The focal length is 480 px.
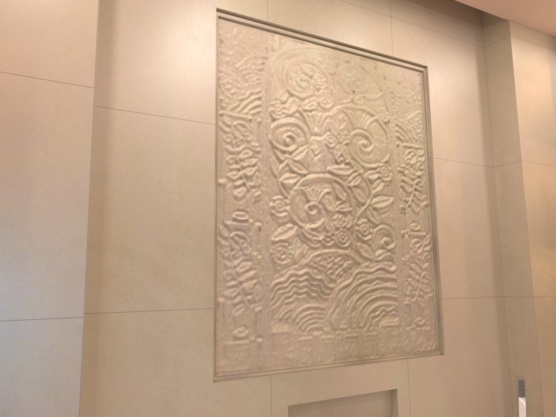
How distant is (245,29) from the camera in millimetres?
1851

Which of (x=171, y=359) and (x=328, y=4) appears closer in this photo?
(x=171, y=359)

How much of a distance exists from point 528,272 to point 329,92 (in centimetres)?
124

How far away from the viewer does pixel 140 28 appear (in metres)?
1.62

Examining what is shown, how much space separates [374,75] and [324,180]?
1.89 feet

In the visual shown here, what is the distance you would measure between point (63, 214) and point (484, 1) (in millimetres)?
2054

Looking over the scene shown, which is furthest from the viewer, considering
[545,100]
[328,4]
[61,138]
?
[545,100]

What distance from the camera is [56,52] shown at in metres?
1.34

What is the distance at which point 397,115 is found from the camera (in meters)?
2.18

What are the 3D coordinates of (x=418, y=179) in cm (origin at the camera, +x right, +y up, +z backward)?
(64, 13, -220)

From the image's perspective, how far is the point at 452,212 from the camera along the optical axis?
2232mm

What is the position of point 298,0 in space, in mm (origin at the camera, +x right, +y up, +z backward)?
(83, 846, -1961)

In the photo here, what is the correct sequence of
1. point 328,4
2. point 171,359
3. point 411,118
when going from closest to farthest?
point 171,359
point 328,4
point 411,118

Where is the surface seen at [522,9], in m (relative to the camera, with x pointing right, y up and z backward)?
(1.17, 0.95, -2.31)

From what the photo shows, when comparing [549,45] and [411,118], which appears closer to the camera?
[411,118]

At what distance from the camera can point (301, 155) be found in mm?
1898

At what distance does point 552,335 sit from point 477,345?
364 mm

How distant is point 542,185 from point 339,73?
1163mm

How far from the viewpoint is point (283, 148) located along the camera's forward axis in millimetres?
1867

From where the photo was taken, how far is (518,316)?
2.26 m

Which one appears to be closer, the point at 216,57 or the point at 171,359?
the point at 171,359

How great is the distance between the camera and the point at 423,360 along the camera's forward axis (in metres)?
2.03

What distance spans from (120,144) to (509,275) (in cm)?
187
